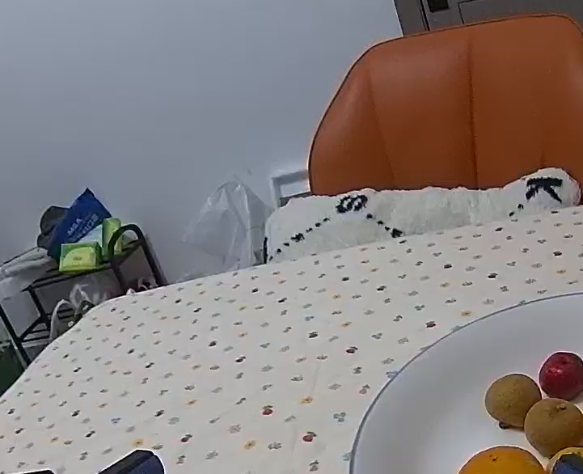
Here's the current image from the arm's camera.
Which one is less deep in the scene, the spot at pixel <547, 113> or the spot at pixel <28, 202>? -> the spot at pixel <547, 113>
Camera distance of the spot at pixel <424, 14>? -> 158 cm
Pick the farther one: the spot at pixel <277, 82> or the spot at pixel <19, 192>. -> the spot at pixel <19, 192>
What is the Euclidean distance between the spot at pixel <76, 204> and the spot at pixel <28, 202>? -> 32 cm
Please report the distance between the lens and the spot at pixel <76, 204>. -> 198 cm
What's the camera's distance to the spot at pixel <21, 244>? -> 224 cm
If I drew a straight line from the spot at pixel <547, 113> to the spot at pixel <21, 244>, how long would it be? -> 207 cm
